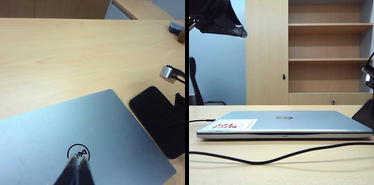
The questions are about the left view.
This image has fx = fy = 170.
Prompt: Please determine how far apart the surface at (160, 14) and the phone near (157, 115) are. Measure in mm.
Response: About 1457 mm

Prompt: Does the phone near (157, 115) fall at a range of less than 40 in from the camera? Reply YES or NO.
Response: YES

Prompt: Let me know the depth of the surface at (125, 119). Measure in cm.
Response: About 38 cm

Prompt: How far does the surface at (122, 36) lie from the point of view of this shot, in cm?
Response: About 70 cm

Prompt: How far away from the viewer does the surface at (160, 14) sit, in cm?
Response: About 157 cm

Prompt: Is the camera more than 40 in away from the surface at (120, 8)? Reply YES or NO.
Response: YES

